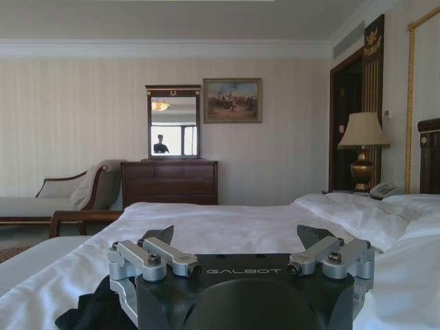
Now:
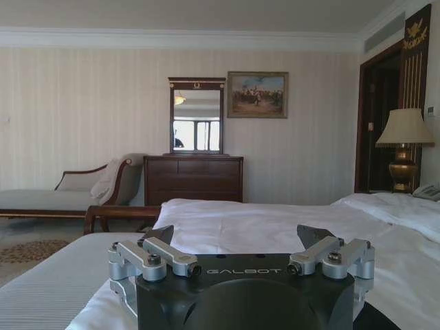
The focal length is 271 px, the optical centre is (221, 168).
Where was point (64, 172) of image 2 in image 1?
[45, 180]
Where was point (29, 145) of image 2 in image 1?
[10, 154]
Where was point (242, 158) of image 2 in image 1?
[216, 162]
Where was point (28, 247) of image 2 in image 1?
[5, 254]
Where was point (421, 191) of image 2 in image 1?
[376, 190]
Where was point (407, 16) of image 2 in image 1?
[366, 25]
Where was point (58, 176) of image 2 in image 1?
[39, 183]
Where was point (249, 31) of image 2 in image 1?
[222, 40]
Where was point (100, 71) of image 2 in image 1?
[78, 80]
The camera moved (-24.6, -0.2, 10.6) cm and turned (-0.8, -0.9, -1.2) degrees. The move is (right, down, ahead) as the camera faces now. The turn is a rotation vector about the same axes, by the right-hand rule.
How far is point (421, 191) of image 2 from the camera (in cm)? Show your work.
In image 1: (376, 190)
Lens distortion: small
Without the rotation = (376, 190) rotated by (0.8, 0.9, 1.2) degrees = (381, 190)
Shift in x = 381 − 421 = -40 px
Pixels from centre = 381 − 221 = 160 px
Depth = (focal length × move right − pixels from centre × move ahead) / shift = (271 × (-24.6) − 160 × 10.6) / (-40) = (-6666.6 − 1696) / (-40) = -8362.6 / (-40) = 209.1 cm
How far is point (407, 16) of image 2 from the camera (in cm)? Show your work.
In image 1: (366, 25)
Lens distortion: small
Without the rotation = (366, 25) rotated by (0.8, 0.9, 1.2) degrees = (376, 22)
Shift in x = 376 − 407 = -31 px
Pixels from centre = 376 − 221 = 155 px
Depth = (focal length × move right − pixels from centre × move ahead) / shift = (271 × (-24.6) − 155 × 10.6) / (-31) = (-6666.6 − 1643) / (-31) = -8309.6 / (-31) = 268.1 cm
